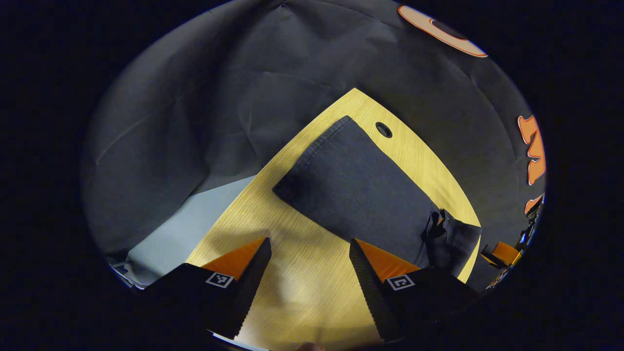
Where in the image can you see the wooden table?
(302, 292)

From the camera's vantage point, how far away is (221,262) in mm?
85

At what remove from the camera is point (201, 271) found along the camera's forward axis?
0.062m
